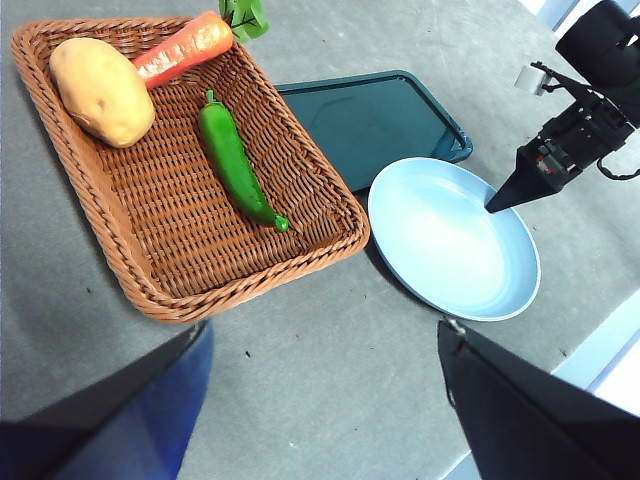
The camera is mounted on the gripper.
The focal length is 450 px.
Question: Is the separation between the pepper and the tool tip below 10 centimeters? Write 1 for yes and 0 for no.
Answer: 0

Question: Horizontal and vertical move so the jaws point at the carrot?
Answer: The offset is 12.9 centimeters left and 9.0 centimeters up.

Question: left/right + up/down from the tool axis to the potato
Answer: 17.3 centimeters left and 5.9 centimeters up should do it.

Question: Given the gripper's current pointing direction, how far ahead of the fingertips is the potato?
Answer: About 25.0 centimeters, forward only.

Question: By how much, and which way, is the wicker basket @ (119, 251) off to the side of the gripper?
Answer: Approximately 13.1 centimeters left.

Question: Along the tool's pointing axis, how far past the tip is the wicker basket?
Answer: Close to 15.1 centimeters.

Question: Measured only along the gripper's pointing direction, how far away from the fingertips is the carrot?
Answer: Roughly 33.0 centimeters.

